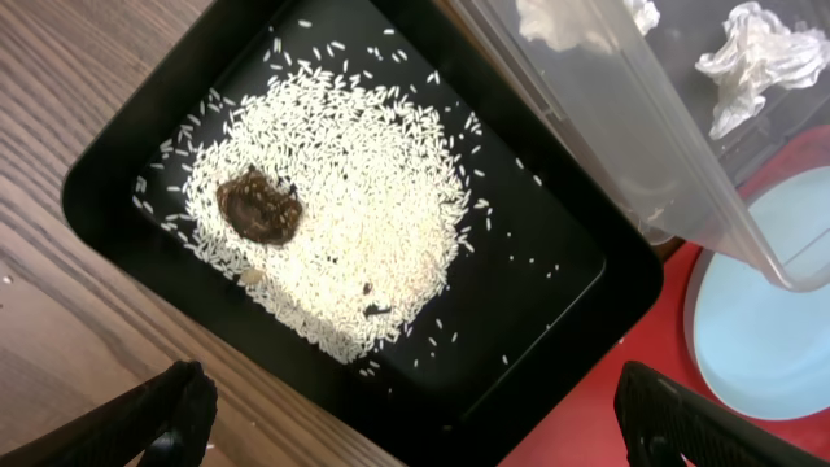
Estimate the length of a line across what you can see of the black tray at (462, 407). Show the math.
True size ≈ 26.6 cm
Edge pixels: (174, 49), (567, 391)
Size in pixels = √((567 - 174)² + (391 - 49)²) = 521 px
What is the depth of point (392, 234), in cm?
24.7
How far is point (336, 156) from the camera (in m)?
0.23
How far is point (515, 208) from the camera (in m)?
0.26
